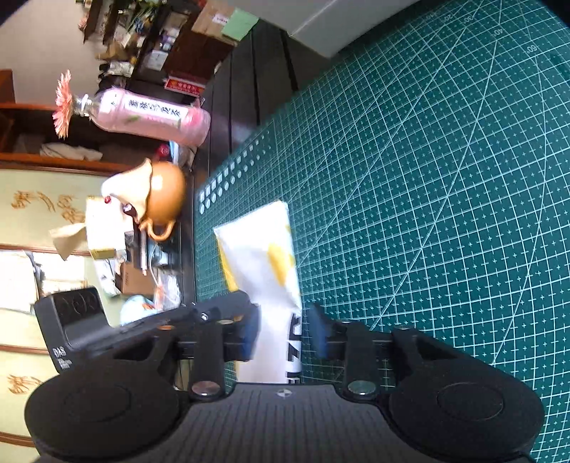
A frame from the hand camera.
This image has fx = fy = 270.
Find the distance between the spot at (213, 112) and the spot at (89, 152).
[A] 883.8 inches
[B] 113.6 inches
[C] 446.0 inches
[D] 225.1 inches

B

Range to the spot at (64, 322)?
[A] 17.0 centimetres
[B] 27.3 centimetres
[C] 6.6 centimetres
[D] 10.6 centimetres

A

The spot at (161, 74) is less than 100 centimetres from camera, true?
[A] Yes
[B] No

B

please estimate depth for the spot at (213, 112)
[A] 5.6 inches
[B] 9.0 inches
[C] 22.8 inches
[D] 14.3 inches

D

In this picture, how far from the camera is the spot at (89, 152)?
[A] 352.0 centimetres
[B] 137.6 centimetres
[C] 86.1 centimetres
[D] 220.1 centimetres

D

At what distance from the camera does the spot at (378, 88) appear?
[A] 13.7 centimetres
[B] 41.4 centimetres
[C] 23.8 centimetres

A

